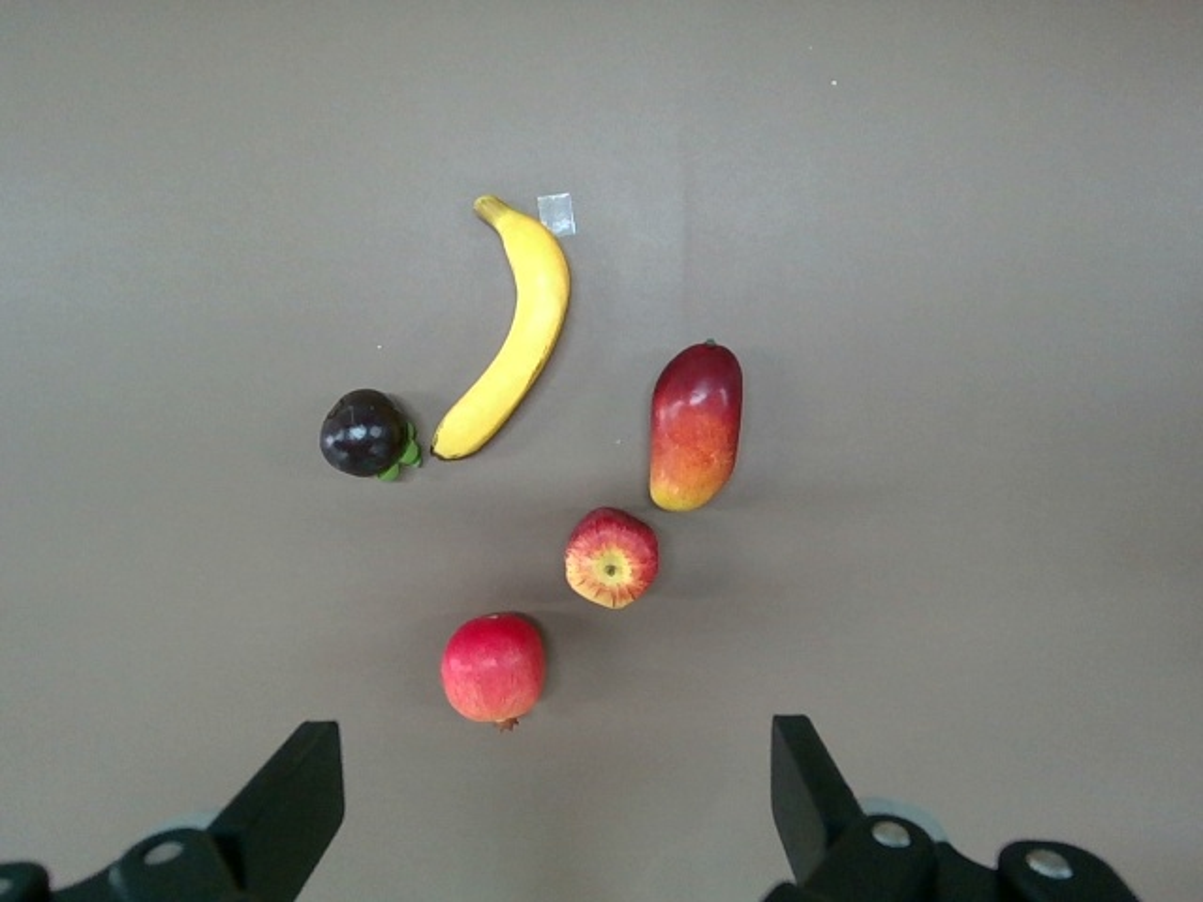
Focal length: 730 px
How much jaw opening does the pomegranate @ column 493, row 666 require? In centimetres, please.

~7.7 centimetres

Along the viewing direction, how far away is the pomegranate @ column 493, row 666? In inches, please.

~20.5 inches

